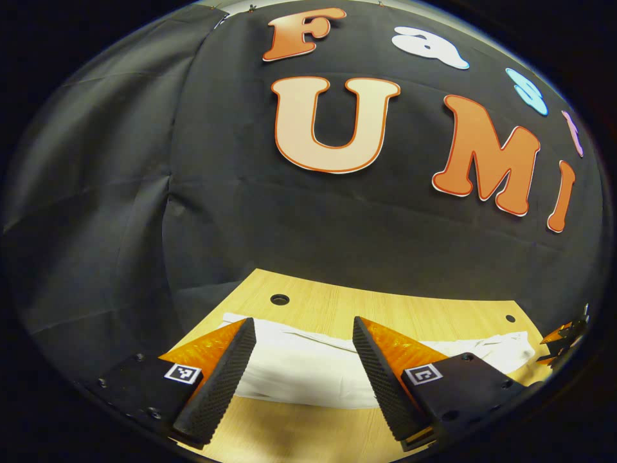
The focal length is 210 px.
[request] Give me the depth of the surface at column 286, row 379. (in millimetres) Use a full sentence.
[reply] The z-distance from the camera to the surface at column 286, row 379 is 290 mm.
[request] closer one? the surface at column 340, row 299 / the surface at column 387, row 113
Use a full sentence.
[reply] In the comparison between the surface at column 340, row 299 and the surface at column 387, row 113, the closer to the camera is the surface at column 387, row 113.
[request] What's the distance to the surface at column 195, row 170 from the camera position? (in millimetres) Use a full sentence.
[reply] By my estimate, the surface at column 195, row 170 is 527 mm from the camera.
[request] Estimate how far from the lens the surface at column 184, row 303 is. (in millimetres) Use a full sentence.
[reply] By my estimate, the surface at column 184, row 303 is 586 mm from the camera.
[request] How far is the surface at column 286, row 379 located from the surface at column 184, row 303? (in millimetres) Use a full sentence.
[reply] Measured in 3D, the distance from the surface at column 286, row 379 to the surface at column 184, row 303 is 496 mm.
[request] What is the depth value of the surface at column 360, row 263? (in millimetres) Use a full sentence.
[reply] The distance between the lens and the surface at column 360, row 263 is 608 mm.
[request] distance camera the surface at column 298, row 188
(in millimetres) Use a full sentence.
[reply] In camera coordinates, the surface at column 298, row 188 has a depth of 563 mm.
